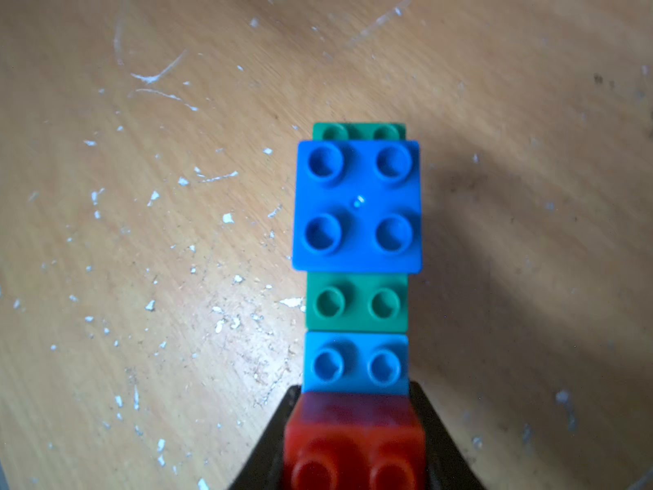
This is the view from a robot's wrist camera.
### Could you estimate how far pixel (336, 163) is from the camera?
Around 3.0 inches.

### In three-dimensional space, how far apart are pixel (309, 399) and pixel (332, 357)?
Around 0.5 inches.

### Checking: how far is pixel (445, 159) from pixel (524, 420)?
Around 5.3 inches.

